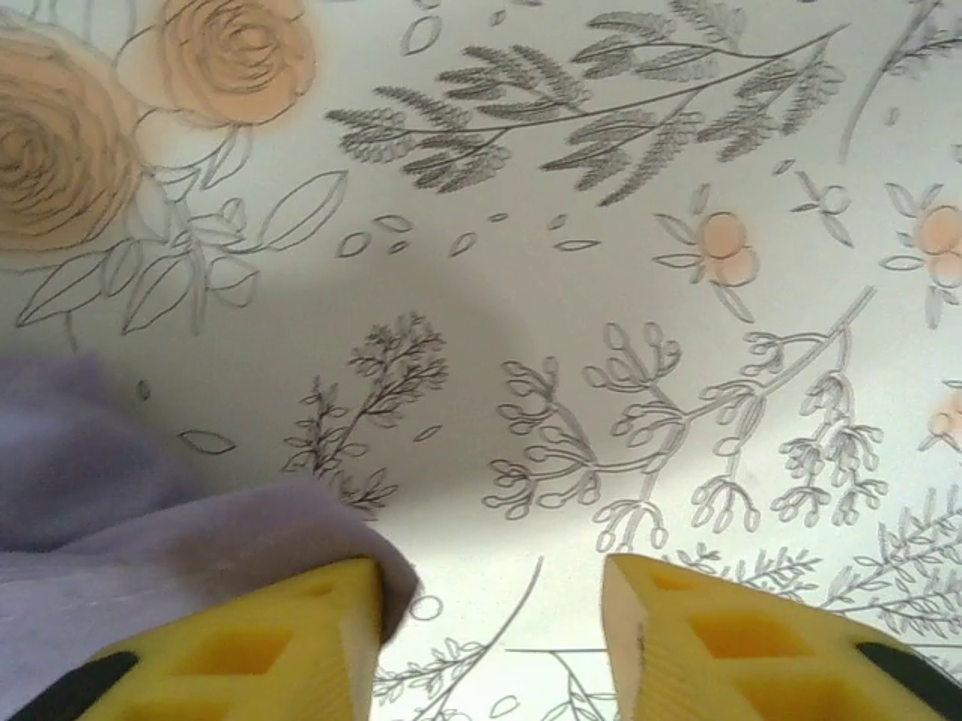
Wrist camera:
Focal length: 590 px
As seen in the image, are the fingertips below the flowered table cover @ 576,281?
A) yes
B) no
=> A
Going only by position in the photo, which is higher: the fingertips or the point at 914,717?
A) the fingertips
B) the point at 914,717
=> A
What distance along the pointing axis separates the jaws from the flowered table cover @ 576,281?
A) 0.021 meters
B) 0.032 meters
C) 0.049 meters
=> C
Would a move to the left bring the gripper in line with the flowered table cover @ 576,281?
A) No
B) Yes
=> A
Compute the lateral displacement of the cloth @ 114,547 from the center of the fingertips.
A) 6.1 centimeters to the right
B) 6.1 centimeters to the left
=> B
